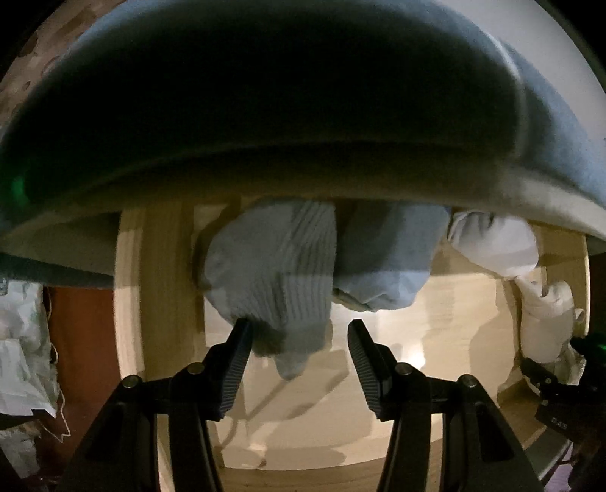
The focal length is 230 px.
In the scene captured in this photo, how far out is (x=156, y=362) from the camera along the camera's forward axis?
8.7 cm

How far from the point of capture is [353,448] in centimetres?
13.7

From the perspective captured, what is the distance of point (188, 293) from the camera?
0.448ft

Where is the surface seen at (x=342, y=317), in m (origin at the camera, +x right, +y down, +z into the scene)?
(0.029, 0.039, 0.152)

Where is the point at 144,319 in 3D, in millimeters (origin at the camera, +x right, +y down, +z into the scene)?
(-68, 26, 83)

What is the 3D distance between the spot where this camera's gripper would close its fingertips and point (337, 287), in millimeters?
29

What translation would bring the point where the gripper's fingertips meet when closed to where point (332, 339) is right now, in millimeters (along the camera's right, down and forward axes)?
(22, 19, 19)

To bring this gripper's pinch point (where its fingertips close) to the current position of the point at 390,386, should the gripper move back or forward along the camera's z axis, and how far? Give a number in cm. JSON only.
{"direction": "back", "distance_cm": 6.0}

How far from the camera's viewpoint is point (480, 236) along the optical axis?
0.428 ft

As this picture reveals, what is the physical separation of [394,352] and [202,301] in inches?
5.58

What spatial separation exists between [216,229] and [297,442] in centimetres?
17.1

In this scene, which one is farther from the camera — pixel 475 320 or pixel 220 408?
pixel 475 320

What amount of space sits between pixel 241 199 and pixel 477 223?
174 mm

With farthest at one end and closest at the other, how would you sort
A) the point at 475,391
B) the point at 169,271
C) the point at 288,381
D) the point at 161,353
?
the point at 288,381 > the point at 169,271 > the point at 161,353 > the point at 475,391

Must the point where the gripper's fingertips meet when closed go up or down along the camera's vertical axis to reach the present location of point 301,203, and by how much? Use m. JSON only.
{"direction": "up", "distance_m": 0.062}

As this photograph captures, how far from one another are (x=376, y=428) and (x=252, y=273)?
0.156 meters

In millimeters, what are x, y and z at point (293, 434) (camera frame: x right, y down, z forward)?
(-5, 131, 138)

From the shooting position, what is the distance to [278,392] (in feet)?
0.467

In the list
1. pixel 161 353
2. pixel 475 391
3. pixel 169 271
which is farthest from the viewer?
pixel 169 271

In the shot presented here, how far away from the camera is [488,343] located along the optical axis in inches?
6.12

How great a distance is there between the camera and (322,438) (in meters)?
0.138

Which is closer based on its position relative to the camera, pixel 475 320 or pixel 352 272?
pixel 352 272

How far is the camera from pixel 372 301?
125mm

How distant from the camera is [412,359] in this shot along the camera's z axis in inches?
5.92

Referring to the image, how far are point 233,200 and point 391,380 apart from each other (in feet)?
0.480

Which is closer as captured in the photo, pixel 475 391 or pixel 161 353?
pixel 475 391

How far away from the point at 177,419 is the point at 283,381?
106 mm
